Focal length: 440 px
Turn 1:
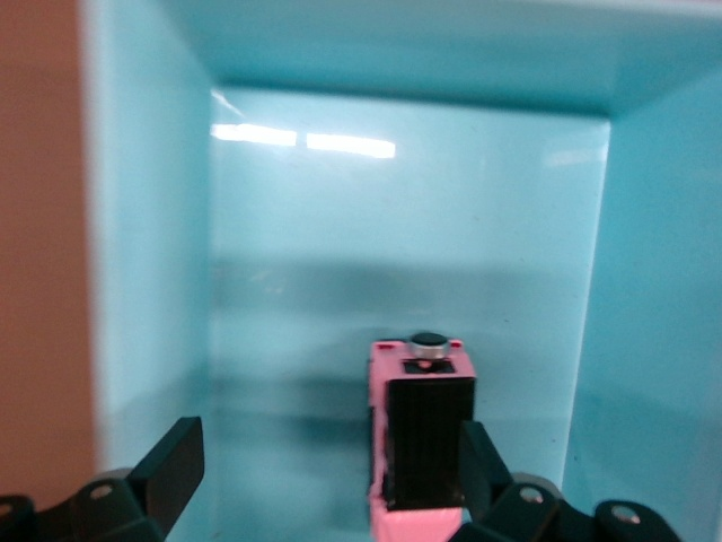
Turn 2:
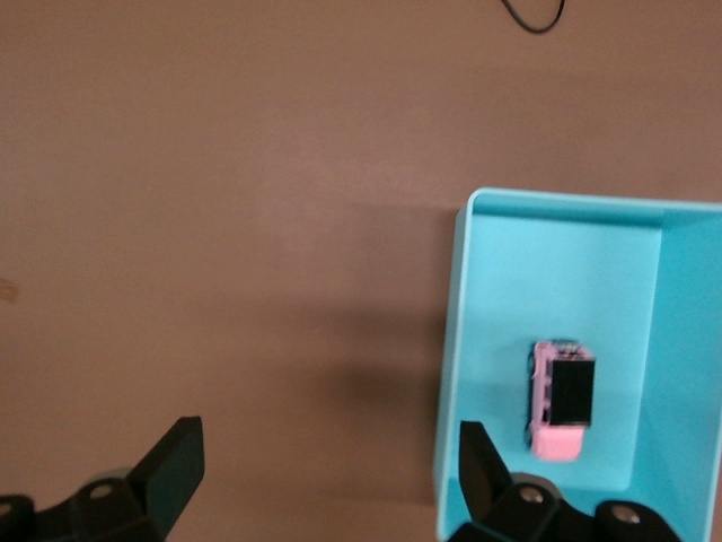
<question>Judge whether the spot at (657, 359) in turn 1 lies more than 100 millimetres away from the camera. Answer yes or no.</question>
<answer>Yes</answer>
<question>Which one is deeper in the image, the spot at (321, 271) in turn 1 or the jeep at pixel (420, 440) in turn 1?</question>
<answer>spot at (321, 271) in turn 1</answer>
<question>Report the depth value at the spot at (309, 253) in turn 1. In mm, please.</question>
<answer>245</answer>
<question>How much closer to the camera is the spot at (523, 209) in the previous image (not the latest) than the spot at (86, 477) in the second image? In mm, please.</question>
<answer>249</answer>
